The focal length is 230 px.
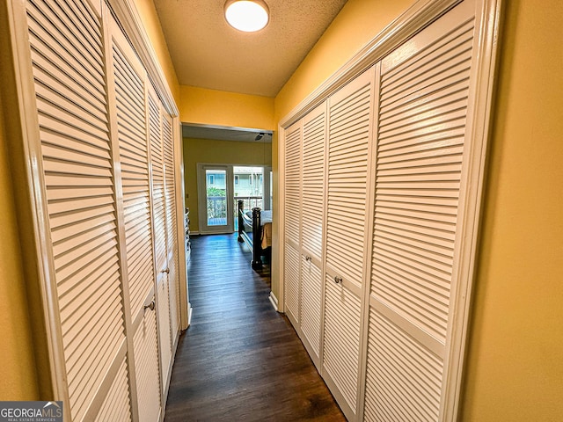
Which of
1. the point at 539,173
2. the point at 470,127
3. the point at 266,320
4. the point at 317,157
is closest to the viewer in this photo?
the point at 539,173

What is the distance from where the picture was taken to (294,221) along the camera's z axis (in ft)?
7.25

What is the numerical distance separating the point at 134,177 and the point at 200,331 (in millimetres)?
1842

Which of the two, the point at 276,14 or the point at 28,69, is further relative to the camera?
the point at 276,14

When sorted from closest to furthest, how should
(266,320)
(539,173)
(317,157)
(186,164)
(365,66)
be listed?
(539,173)
(365,66)
(317,157)
(266,320)
(186,164)

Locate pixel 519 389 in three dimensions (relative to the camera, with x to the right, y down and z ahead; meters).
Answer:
(0.64, 0.48, 0.61)

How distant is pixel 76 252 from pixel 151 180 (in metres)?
0.80

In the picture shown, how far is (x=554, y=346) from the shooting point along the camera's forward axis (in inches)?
21.4

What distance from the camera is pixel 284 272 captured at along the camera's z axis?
255 cm

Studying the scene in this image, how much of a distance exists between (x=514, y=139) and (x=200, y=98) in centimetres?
241

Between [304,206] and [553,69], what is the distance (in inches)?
59.8

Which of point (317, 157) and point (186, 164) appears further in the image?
point (186, 164)

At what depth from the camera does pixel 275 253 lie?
2.75 meters

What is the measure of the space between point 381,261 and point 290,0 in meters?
1.47

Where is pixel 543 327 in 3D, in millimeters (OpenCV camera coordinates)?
(652, 290, 562)

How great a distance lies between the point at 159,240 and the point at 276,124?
5.72 ft

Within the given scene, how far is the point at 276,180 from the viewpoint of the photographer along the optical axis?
255 centimetres

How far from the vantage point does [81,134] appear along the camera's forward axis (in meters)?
0.61

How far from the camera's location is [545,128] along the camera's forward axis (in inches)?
21.6

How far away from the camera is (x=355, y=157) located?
127cm

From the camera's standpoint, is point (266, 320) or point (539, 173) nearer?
point (539, 173)

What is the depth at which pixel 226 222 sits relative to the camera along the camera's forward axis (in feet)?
21.6

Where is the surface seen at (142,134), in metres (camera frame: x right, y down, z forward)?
(-0.72, -0.39, 1.17)
